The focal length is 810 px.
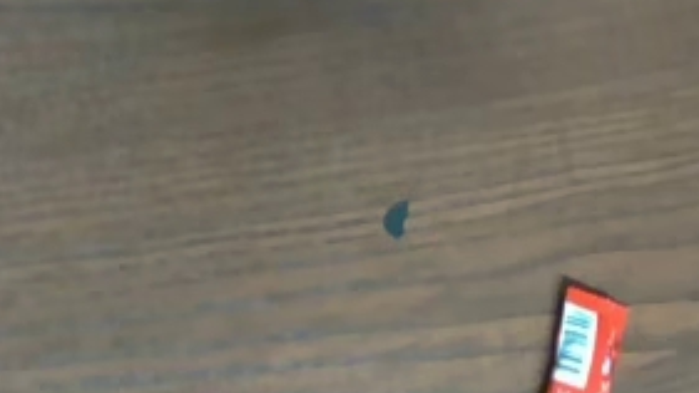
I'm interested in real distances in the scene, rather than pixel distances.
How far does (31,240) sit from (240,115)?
0.093 meters

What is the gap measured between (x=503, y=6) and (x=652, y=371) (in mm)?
179

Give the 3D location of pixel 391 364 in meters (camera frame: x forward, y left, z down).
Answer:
(0.333, -0.018, 0.069)

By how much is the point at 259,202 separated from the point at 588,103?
0.156 m

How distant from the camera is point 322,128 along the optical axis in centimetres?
34.7

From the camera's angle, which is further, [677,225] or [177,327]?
[677,225]

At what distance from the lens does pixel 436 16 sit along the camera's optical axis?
1.191 feet

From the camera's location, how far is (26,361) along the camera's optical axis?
317 millimetres

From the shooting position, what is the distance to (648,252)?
0.355 metres

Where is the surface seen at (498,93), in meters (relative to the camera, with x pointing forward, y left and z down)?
(0.360, -0.068, -0.047)

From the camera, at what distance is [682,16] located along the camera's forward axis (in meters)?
0.379

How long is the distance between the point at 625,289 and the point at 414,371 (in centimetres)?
10.2

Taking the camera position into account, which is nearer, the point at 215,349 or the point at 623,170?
the point at 215,349

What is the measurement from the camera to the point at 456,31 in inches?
14.29

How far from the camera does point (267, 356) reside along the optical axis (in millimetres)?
328

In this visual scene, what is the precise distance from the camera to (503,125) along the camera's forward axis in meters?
0.357

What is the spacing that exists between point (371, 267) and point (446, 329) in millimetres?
41

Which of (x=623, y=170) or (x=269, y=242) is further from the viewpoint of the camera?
(x=623, y=170)

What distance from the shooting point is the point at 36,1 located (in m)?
0.342

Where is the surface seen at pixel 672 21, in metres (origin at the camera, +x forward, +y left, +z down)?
(0.378, -0.158, -0.086)

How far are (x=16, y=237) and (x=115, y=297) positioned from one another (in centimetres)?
4.4
